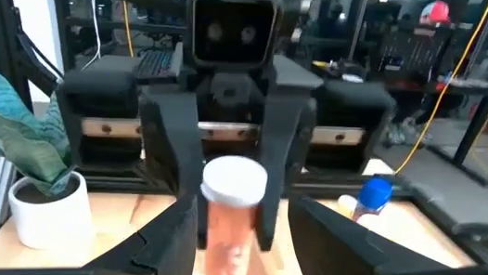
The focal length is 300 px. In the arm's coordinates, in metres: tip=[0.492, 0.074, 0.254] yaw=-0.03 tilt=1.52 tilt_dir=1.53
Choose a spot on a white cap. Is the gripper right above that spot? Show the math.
White cap: pixel (235, 176)
Where the gripper would land: below the picture
Gap right in the picture ~ -0.004 m
Gap up in the picture ~ 0.021 m
Picture right, in the arm's axes = (cos(yaw), sin(yaw)) = (cos(-0.03), sin(-0.03)) = (1.000, -0.030)
Picture up, in the arm's axes = (-sin(yaw), cos(yaw)) = (0.030, 1.000)
Move = gap right * picture right + gap up * picture up = -0.004 * (1.000, -0.030) + 0.021 * (0.030, 1.000) = (-0.003, 0.021) m
Goal = tip + move = (0.492, 0.074) + (-0.003, 0.021) = (0.489, 0.095) m
Distance to move = sqrt((-0.003)**2 + 0.021**2) = 0.021 m
Lined up (within 0.02 m)? 0.021 >= 0.02, so no
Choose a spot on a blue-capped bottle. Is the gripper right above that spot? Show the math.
Blue-capped bottle: pixel (375, 194)
Where the gripper would land: below the picture
Gap right in the picture ~ 0.241 m
Gap up in the picture ~ 0.299 m
Picture right, in the arm's axes = (cos(yaw), sin(yaw)) = (cos(-0.03), sin(-0.03)) = (1.000, -0.030)
Picture up, in the arm's axes = (-sin(yaw), cos(yaw)) = (0.030, 1.000)
Move = gap right * picture right + gap up * picture up = 0.241 * (1.000, -0.030) + 0.299 * (0.030, 1.000) = (0.250, 0.292) m
Goal = tip + move = (0.492, 0.074) + (0.250, 0.292) = (0.742, 0.366) m
Distance to move = sqrt(0.250**2 + 0.292**2) = 0.384 m
Lined up (within 0.02 m)? 0.384 >= 0.02, so no
